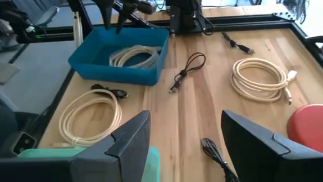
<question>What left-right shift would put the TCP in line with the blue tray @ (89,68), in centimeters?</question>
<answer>22.7 centimeters to the left</answer>
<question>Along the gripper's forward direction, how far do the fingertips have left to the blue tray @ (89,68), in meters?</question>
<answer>about 0.367 meters</answer>
